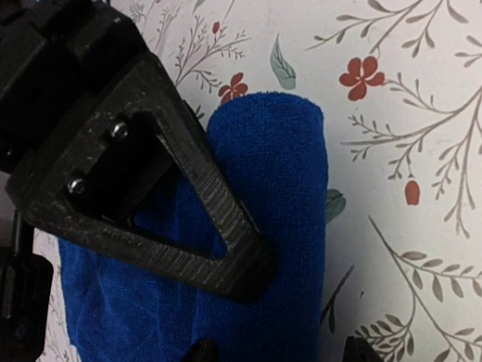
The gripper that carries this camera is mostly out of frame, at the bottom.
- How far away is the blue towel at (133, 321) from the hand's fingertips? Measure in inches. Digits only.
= 3.6
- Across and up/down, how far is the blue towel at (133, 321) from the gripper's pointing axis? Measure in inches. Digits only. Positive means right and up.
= -3.0, -1.4
